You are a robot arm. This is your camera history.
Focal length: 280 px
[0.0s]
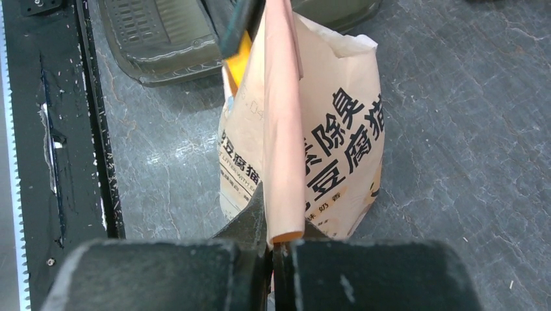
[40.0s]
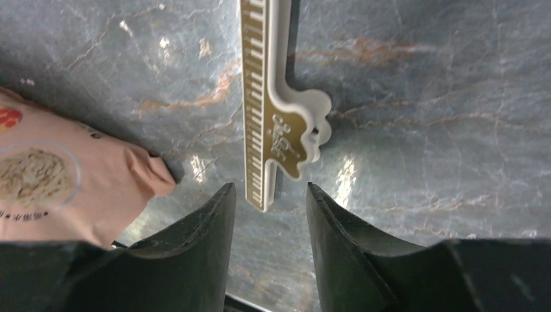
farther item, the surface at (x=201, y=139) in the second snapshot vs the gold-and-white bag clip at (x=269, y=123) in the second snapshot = surface at (x=201, y=139) in the second snapshot
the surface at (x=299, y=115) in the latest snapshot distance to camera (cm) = 12.7
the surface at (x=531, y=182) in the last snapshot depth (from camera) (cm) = 12.3
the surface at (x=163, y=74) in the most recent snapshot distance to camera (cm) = 16.0
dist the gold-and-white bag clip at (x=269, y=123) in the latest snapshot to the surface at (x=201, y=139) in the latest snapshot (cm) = 6.5
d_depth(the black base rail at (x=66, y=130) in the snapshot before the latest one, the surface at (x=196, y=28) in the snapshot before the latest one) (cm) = 7.5
